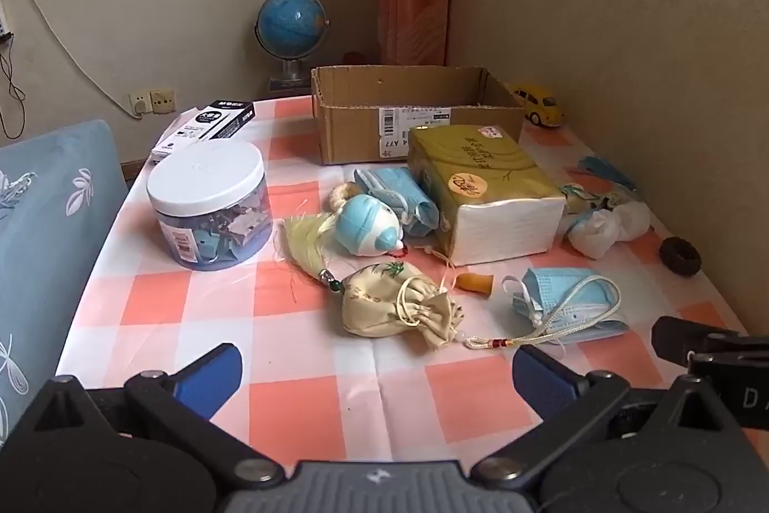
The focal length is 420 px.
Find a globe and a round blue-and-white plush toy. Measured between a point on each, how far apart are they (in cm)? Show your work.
Globe: pixel (291, 24), depth ~ 100.6 cm
Round blue-and-white plush toy: pixel (368, 228), depth ~ 30.0 cm
Offset across the image ~ 64.7 cm
Depth offset = 100.6 - 30.0 = 70.6 cm
Straight-line distance = sqrt(offset across the image**2 + depth offset**2) = sqrt(64.7**2 + 70.6**2) = 95.8 cm
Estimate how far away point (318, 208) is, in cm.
37.6
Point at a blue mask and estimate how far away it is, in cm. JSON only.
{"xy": [548, 286], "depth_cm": 25.8}
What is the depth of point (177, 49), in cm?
113.5
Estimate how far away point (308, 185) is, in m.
0.405
